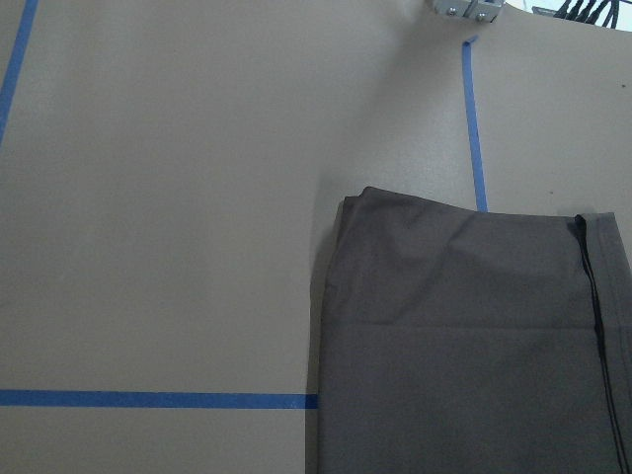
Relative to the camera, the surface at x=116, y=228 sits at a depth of 34cm.
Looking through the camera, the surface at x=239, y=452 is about 31cm away.
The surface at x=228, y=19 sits 42cm from the camera.
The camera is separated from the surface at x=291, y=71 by 42cm.
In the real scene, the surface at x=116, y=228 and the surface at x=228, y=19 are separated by 22cm, point to point.
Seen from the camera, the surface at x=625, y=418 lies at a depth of 37cm.
